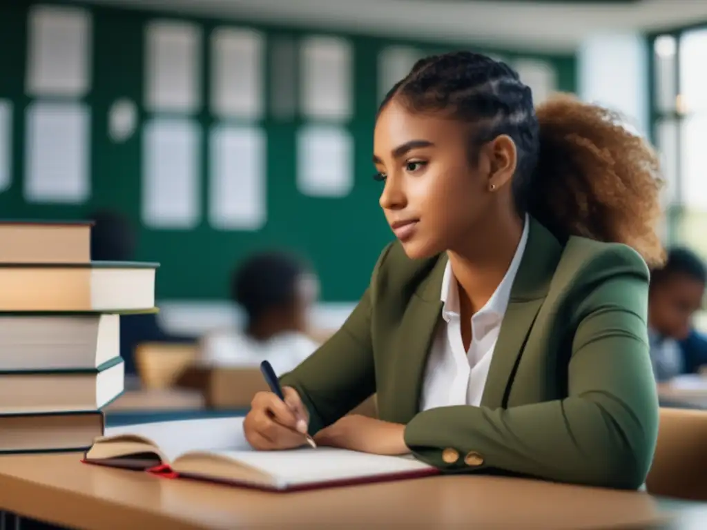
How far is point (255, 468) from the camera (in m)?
1.188
